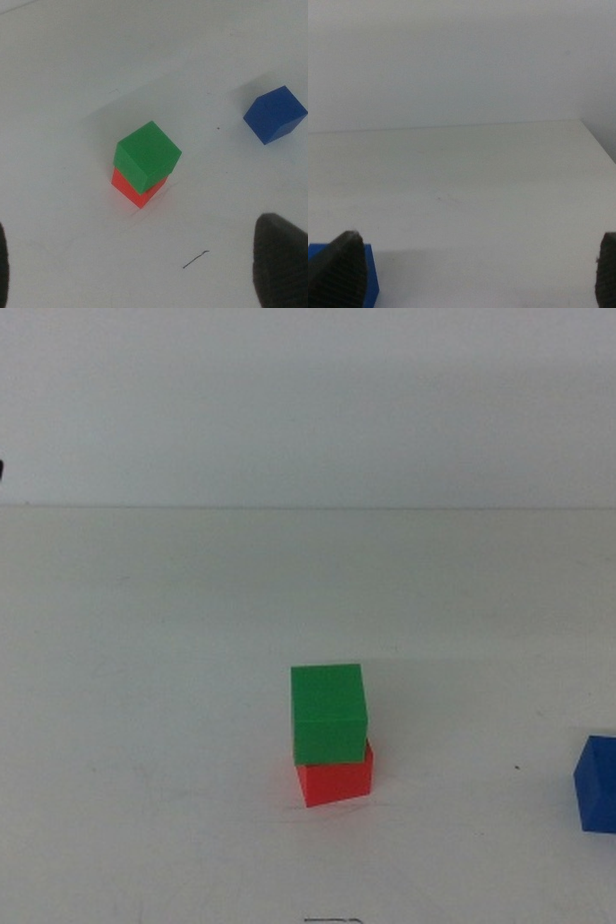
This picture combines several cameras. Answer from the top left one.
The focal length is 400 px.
the blue cube at <274, 114> distance from lens - 0.527 m
the blue cube at <274, 114> - width - 0.072 m
